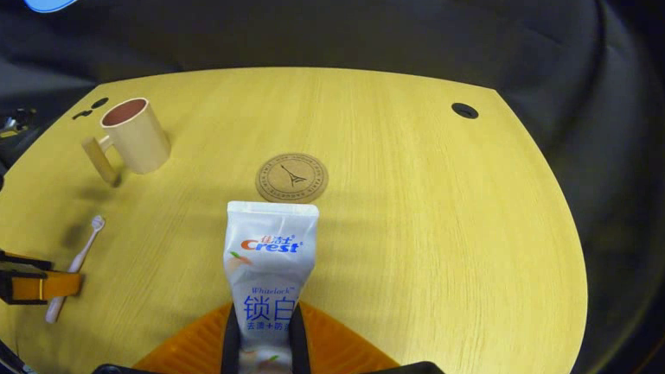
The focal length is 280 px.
The camera sees the spot at pixel (147, 142) at a depth of 31.0cm.
The 3D distance between the spot at pixel (147, 142) and the spot at pixel (81, 120) comes to 37.9cm.
In camera coordinates, the spot at pixel (81, 120) has a depth of 44.3cm.
The range from the camera to the spot at pixel (91, 130) is 41.4cm.
The distance from the camera to the spot at pixel (369, 113) is 46.4cm.
A straight line from the spot at pixel (91, 130) to the spot at pixel (369, 113) would be 56.9cm long.
Along the camera's viewing axis, the spot at pixel (57, 345) is 13.8cm out.
As far as I can tell, the spot at pixel (393, 125) is 44.3cm from the camera.
